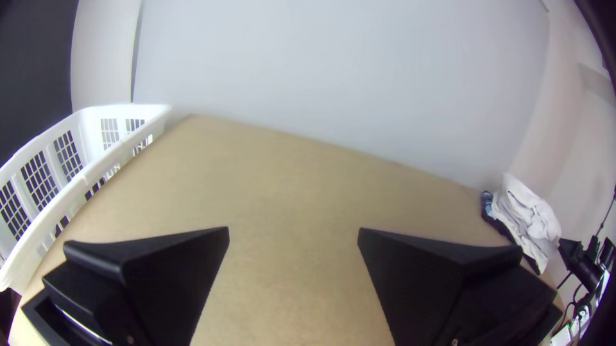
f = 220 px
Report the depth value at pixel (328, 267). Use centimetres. 24.7 cm
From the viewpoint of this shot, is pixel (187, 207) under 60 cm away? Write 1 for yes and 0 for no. 1
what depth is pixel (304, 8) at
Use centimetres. 53.3 cm
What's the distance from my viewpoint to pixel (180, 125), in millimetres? 468 mm
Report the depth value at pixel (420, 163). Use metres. 0.769 m
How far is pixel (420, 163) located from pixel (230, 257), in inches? 31.6 in
